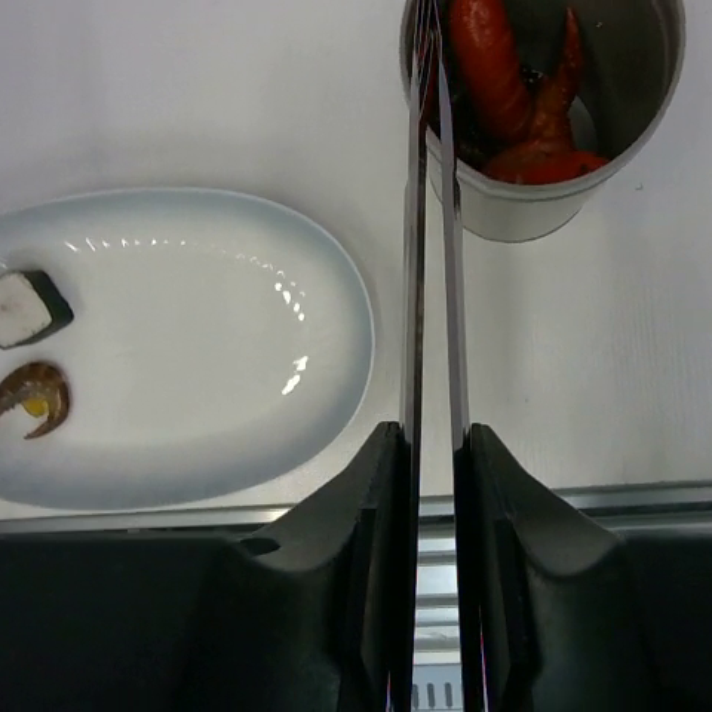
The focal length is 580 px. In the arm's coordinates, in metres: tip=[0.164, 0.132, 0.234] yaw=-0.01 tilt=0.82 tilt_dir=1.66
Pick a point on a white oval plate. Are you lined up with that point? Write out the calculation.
White oval plate: pixel (214, 355)
Going straight down, the gripper lands at: (474, 374)
Gap right in the picture: about -0.168 m
Gap up in the picture: about 0.012 m
Picture right, in the arm's axes = (cos(yaw), sin(yaw)) = (cos(-0.01), sin(-0.01)) = (1.000, -0.010)
Picture up, in the arm's axes = (-sin(yaw), cos(yaw)) = (0.010, 1.000)
Move = gap right * picture right + gap up * picture up = -0.168 * (1.000, -0.010) + 0.012 * (0.010, 1.000) = (-0.168, 0.014) m
Goal = tip + move = (0.164, 0.132) + (-0.168, 0.014) = (-0.004, 0.146) m
Distance to move = sqrt((-0.168)^2 + 0.014^2) = 0.169 m
Lined up (within 0.02 m)? 0.169 >= 0.02, so no
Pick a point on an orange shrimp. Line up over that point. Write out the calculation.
Orange shrimp: pixel (39, 378)
Going straight down, the gripper lands at: (474, 374)
Gap right in the picture: about -0.282 m
Gap up in the picture: about -0.003 m
Picture right, in the arm's axes = (cos(yaw), sin(yaw)) = (cos(-0.01), sin(-0.01)) = (1.000, -0.010)
Picture up, in the arm's axes = (-sin(yaw), cos(yaw)) = (0.010, 1.000)
Move = gap right * picture right + gap up * picture up = -0.282 * (1.000, -0.010) + (-0.003) * (0.010, 1.000) = (-0.282, 0.000) m
Goal = tip + move = (0.164, 0.132) + (-0.282, 0.000) = (-0.118, 0.132) m
Distance to move = sqrt((-0.282)^2 + 0.000^2) = 0.282 m
Already lined up (within 0.02 m)? 0.282 >= 0.02, so no
